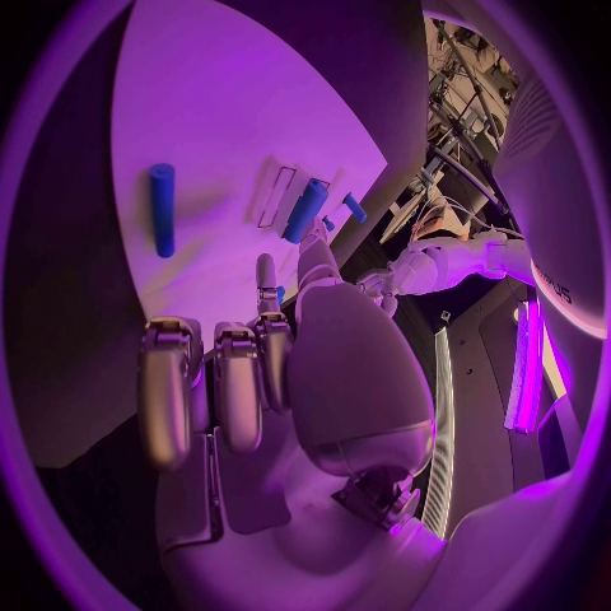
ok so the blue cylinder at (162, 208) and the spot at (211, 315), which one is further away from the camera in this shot the spot at (211, 315)
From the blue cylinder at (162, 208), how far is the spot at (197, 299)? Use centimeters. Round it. 13 centimeters
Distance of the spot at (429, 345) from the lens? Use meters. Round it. 2.21 meters
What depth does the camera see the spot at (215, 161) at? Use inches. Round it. 4 inches
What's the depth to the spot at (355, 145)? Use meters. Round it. 0.17 meters
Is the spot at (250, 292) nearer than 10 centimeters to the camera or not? no
